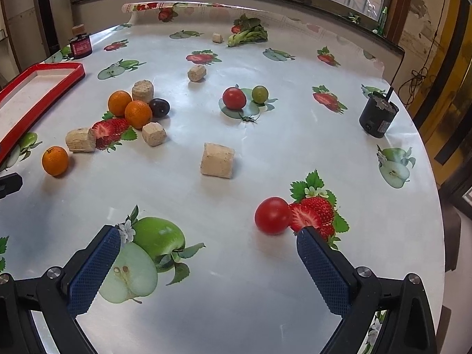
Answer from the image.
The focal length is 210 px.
Pick the nearer of the orange located at 55,158 and the red tomato located at 273,215.
Answer: the red tomato
Any idea how wide the red tomato located at 273,215 is?
Answer: approximately 3.2 cm
how far apart the orange located at 55,158 and the red tomato located at 273,215
Answer: approximately 22.9 cm
